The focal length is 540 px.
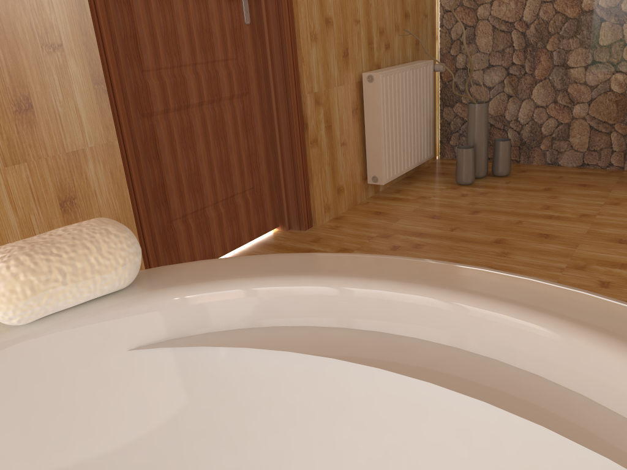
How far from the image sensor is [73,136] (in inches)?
63.8

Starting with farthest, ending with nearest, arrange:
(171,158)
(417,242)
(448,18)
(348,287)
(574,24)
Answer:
(448,18) → (574,24) → (417,242) → (171,158) → (348,287)

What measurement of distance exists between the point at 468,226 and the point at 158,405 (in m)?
2.19

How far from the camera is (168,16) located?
6.63 feet

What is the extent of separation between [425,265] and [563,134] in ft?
10.3

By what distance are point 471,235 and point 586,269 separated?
533mm

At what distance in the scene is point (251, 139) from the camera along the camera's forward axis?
2.49 meters

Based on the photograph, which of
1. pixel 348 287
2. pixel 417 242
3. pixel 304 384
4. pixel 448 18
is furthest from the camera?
pixel 448 18

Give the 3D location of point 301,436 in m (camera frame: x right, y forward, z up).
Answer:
(-0.01, 0.62, -0.23)

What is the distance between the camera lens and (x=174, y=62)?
6.80 feet

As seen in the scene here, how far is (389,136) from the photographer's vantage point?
2.97 meters

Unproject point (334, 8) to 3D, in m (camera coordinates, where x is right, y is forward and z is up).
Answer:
(0.10, 2.60, 1.09)

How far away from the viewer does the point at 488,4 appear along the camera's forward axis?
3315 millimetres

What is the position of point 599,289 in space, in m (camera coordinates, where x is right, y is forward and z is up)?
(1.01, 1.91, -0.19)

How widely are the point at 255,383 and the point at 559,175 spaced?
3.07m

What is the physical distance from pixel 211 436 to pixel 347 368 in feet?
0.59

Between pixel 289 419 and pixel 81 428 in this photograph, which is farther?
pixel 289 419

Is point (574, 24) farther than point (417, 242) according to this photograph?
Yes

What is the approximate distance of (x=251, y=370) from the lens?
608 millimetres

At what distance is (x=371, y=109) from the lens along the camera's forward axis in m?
2.88

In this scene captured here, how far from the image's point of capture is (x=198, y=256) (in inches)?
91.1

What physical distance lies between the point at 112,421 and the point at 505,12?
311cm

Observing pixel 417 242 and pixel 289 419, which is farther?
pixel 417 242
